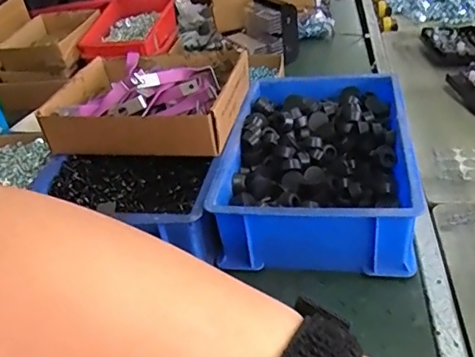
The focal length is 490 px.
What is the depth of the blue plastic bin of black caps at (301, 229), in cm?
58.7
